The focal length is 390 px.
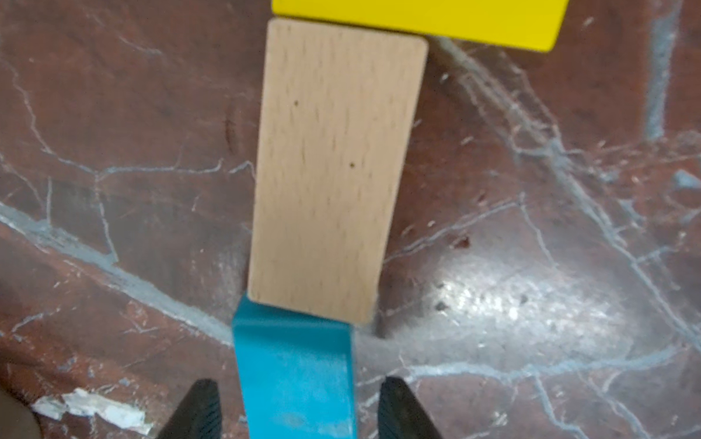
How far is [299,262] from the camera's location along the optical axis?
87 millimetres

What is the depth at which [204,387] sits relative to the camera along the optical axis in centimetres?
9.0

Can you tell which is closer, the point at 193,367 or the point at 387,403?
the point at 387,403

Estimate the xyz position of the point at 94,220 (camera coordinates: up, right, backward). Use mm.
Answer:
(-1, -72, -103)

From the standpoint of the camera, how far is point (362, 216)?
83 mm

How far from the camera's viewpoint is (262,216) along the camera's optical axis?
0.083m

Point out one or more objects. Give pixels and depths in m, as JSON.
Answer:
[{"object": "blue block", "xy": [296, 405], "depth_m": 0.104}]

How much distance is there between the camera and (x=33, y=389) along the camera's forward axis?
132mm

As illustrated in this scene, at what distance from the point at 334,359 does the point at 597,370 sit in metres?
0.069

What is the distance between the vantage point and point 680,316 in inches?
4.19

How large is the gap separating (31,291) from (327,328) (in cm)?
9.6

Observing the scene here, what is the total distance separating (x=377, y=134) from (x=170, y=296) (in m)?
0.078

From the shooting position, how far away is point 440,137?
90mm

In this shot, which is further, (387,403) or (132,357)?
(132,357)

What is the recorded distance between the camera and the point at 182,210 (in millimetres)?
100

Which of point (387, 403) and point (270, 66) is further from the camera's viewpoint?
point (387, 403)

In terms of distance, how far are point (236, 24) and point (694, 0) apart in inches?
3.48

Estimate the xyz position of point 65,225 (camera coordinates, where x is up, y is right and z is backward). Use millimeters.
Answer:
(-2, -82, -104)
